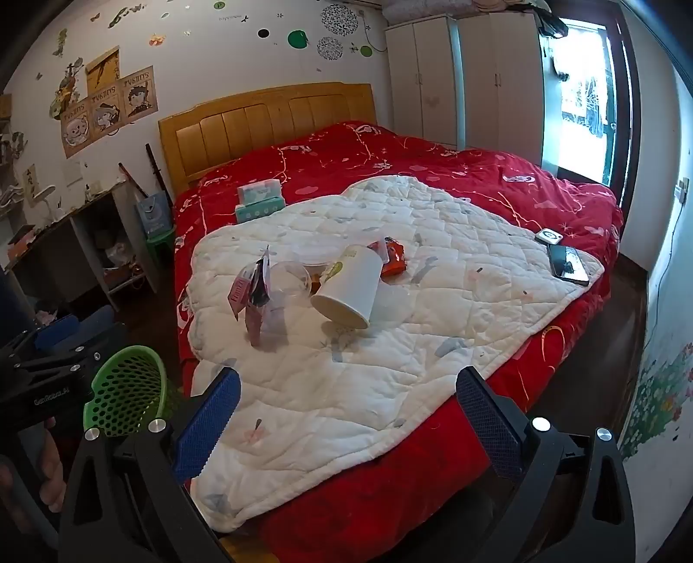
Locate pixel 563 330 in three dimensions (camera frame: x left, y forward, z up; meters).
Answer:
(-0.293, 0.268, -0.048)

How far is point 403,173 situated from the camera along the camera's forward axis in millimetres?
1053

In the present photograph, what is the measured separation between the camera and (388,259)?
408 mm

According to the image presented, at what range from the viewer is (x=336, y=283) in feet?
0.953

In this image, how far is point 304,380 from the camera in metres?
0.272

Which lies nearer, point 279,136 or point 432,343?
point 432,343

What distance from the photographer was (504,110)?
1302 millimetres

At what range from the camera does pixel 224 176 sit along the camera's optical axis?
1385 millimetres

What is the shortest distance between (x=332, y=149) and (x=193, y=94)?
115.7 centimetres

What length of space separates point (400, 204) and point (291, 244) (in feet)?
1.136

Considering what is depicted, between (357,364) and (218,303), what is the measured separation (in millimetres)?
247

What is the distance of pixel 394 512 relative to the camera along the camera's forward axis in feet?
0.509

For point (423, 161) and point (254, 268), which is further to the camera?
point (423, 161)

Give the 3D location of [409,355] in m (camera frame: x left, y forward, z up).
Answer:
(-0.072, 0.292, -0.069)

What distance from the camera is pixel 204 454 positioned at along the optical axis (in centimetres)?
6.9

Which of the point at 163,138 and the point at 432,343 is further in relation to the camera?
the point at 163,138

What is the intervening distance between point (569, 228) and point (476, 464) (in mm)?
692

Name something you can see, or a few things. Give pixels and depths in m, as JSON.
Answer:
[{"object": "orange wrapper", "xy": [392, 258], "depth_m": 0.411}, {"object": "phone", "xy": [568, 264], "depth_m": 0.387}, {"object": "green perforated basket", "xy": [128, 390], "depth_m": 0.456}, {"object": "tipped white paper cup", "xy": [347, 288], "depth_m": 0.289}]
